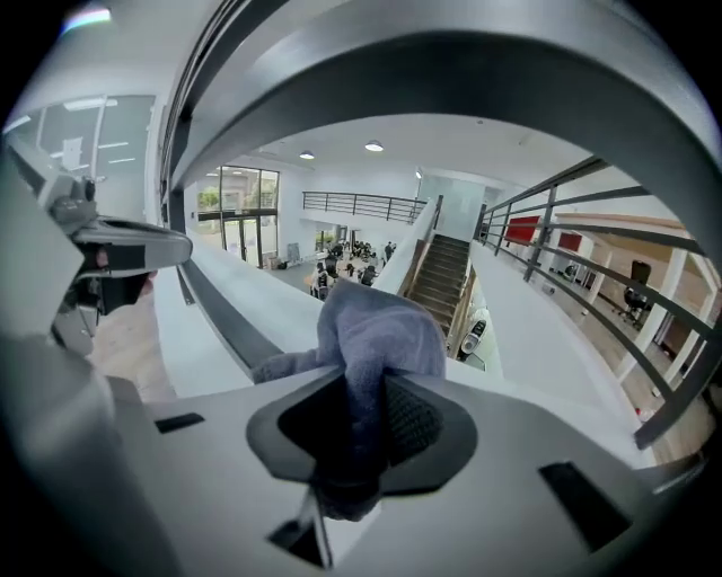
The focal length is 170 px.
depth gap the surface at (378, 162) vs the surface at (498, 170) - 201 centimeters.
line length the surface at (498, 170) to the surface at (362, 192) - 491 centimeters.
estimated depth of the surface at (353, 220) - 680 centimeters.
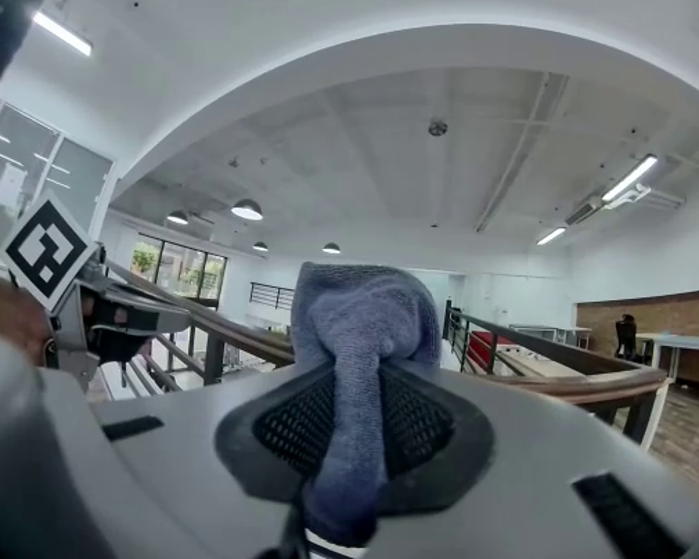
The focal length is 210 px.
line length the surface at (404, 100) to the surface at (312, 125) - 151 centimeters.
estimated depth of the surface at (447, 230) - 591 centimeters.
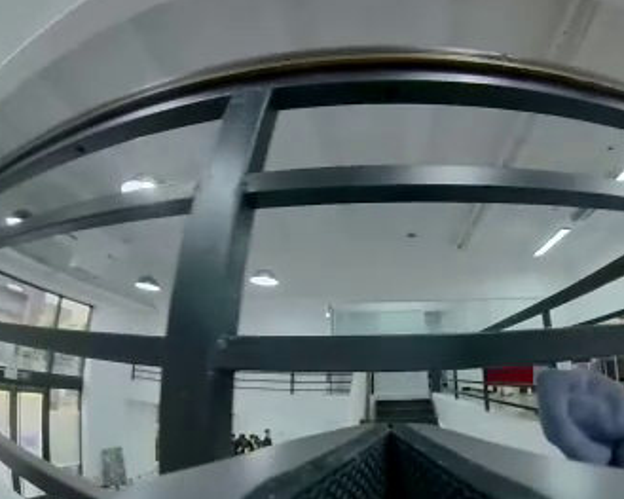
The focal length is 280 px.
line length the handrail seen at (342, 78) to the surface at (165, 306) - 869 centimeters.
estimated depth of the surface at (165, 306) - 781 centimeters.
